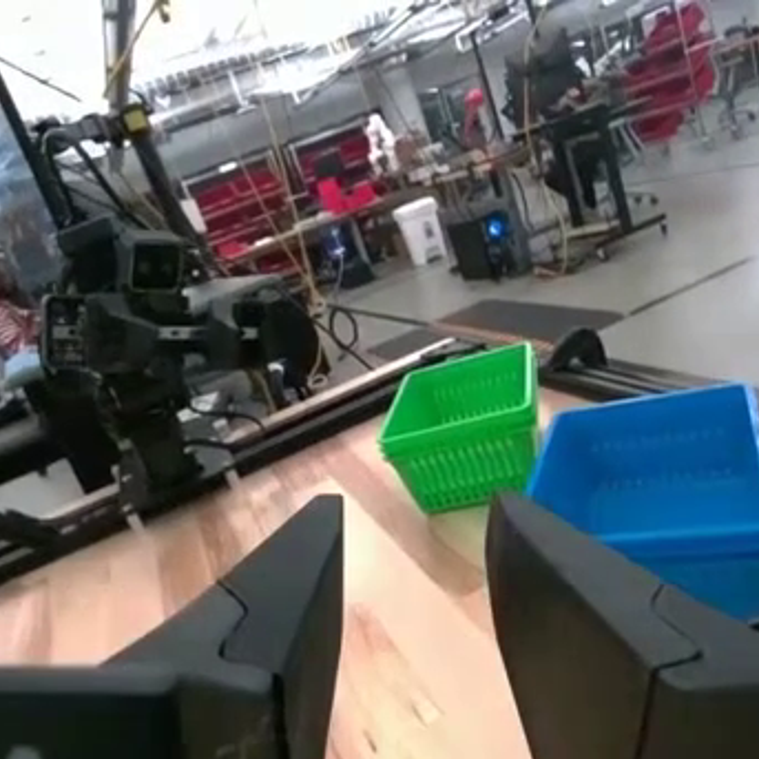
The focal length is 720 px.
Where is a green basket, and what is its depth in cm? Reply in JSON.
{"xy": [461, 423], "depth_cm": 49.7}
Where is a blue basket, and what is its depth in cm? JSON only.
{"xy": [653, 474], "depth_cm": 44.3}
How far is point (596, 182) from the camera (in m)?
4.471
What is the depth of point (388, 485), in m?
0.616
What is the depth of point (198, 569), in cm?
58.5
